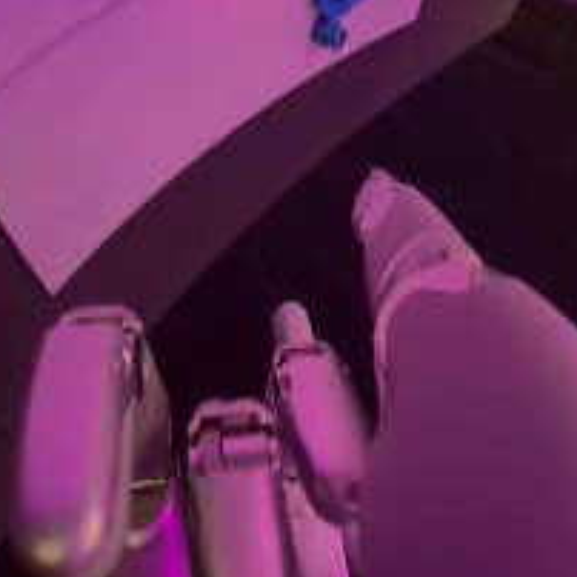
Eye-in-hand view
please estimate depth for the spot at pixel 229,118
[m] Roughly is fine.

0.28m

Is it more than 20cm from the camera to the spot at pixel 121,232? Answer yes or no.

Yes

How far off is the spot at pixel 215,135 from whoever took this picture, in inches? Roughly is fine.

11in

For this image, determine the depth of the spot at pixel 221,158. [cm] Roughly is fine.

30cm

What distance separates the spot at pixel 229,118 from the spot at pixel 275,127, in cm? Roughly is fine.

7cm

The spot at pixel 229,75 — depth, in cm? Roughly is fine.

25cm

